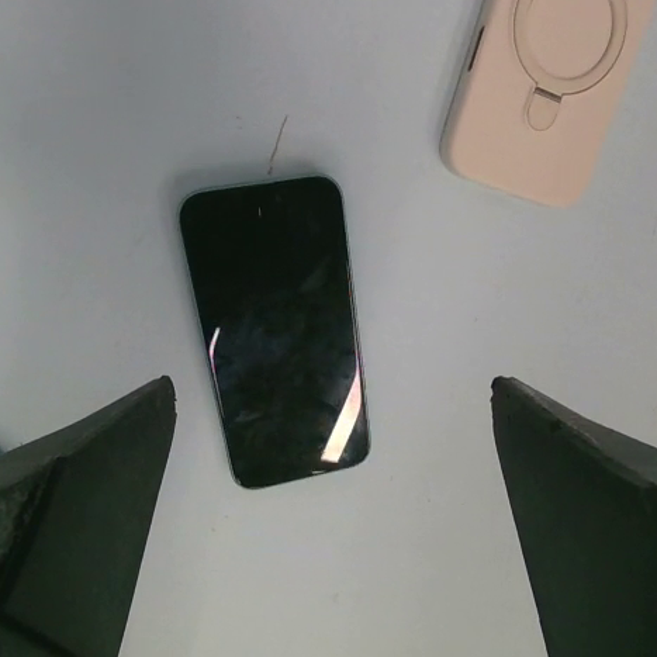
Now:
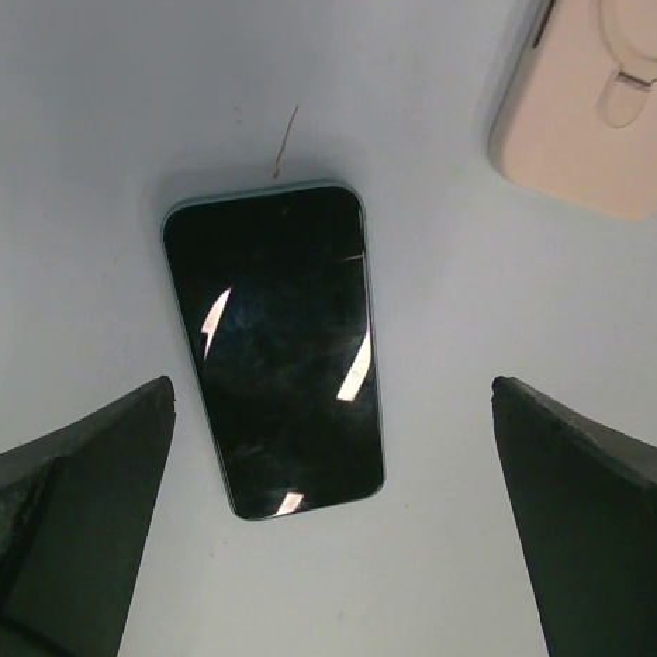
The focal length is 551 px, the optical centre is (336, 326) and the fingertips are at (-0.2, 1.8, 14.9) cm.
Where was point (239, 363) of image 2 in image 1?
[241, 333]
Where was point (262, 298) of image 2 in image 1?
[260, 275]
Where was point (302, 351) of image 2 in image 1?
[295, 322]
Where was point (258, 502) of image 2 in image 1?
[257, 471]
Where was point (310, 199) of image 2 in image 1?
[299, 187]
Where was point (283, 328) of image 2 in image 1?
[278, 301]
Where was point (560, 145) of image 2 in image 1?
[496, 146]
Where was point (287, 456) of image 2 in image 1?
[283, 423]
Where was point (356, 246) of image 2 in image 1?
[339, 230]
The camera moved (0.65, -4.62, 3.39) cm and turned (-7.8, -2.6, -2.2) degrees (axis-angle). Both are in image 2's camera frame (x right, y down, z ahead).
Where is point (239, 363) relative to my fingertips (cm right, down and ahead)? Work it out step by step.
In image 1: (241, 333)
Lens distortion: small
With the camera's turn undone = (241, 333) rotated by (7.8, 2.6, 2.2) degrees = (267, 255)
Parallax in y = 255 - 363 = -108 px
Pixels from centre = 255 - 326 = -71 px
Depth = (focal length * move down - pixels from centre * move ahead) / parallax = (551 * (-4.62) - (-71) * 3.39) / (-108) = (-2545.62 - (-240.69)) / (-108) = -2304.93 / (-108) = 21.3 cm
Right of the camera = (x - centre x) * depth / focal length = (239 - 336) * 21.3 / 551 = -3.7 cm
Down from the camera = (y - centre y) * depth / focal length = (363 - 326) * 21.3 / 551 = 1.4 cm
Offset = (right, down, depth) - fingertips = (-3.7, 1.4, 21.3) - (-0.2, 1.8, 14.9) = (-3.5, -0.4, 6.4) cm
If I closed now, would that point be between the fingertips? no
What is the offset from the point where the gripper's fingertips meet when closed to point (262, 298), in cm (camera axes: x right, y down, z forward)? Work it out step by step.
In image 1: (260, 275)
Lens distortion: small
With the camera's turn undone = (260, 275) rotated by (7.8, 2.6, 2.2) degrees = (287, 196)
Parallax in y = 196 - 298 = -102 px
Pixels from centre = 196 - 326 = -130 px
Depth = (focal length * move down - pixels from centre * move ahead) / parallax = (551 * (-4.62) - (-130) * 3.39) / (-102) = (-2545.62 - (-440.7)) / (-102) = -2104.92 / (-102) = 20.6 cm
Right of the camera = (x - centre x) * depth / focal length = (262 - 336) * 20.6 / 551 = -2.8 cm
Down from the camera = (y - centre y) * depth / focal length = (298 - 326) * 20.6 / 551 = -1.0 cm
Offset = (right, down, depth) - fingertips = (-2.8, -1.0, 20.6) - (-0.2, 1.8, 14.9) = (-2.6, -2.8, 5.7) cm
If I closed now, would that point be between the fingertips? no
